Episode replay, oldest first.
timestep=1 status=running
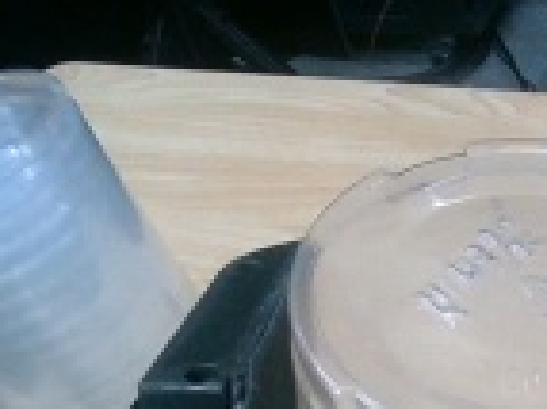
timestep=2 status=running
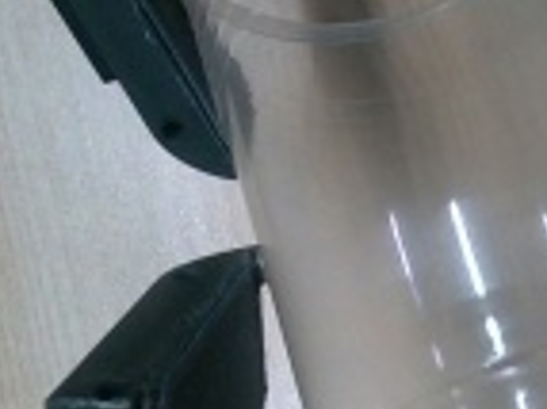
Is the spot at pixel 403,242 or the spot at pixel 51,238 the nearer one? spot at pixel 403,242
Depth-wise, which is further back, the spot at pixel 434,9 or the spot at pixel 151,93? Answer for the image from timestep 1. spot at pixel 434,9
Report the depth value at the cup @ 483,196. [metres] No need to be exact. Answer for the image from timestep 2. 0.1
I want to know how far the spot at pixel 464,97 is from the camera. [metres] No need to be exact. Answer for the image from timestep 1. 0.5
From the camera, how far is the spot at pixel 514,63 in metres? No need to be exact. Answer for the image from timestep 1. 1.7
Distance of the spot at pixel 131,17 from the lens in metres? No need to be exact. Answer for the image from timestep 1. 1.6
